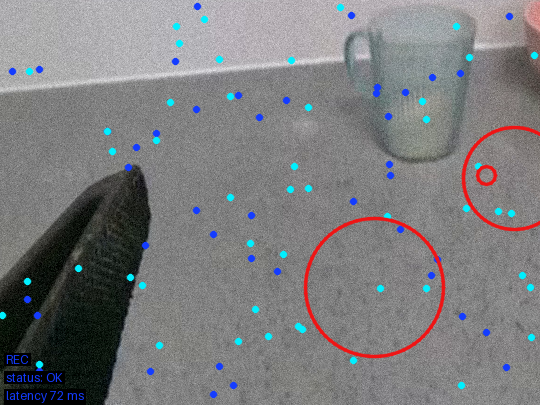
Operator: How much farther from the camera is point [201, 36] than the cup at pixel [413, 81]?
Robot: Point [201, 36] is 21.8 cm farther back.
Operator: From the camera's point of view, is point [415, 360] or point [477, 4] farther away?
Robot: Point [477, 4] is the more distant one.
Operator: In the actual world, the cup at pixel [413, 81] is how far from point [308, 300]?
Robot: Estimated: 19.1 cm.
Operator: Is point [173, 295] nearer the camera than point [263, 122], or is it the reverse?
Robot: That's point [173, 295].
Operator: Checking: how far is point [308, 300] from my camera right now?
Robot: The depth is 40.1 cm.
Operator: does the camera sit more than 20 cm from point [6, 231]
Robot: Yes.
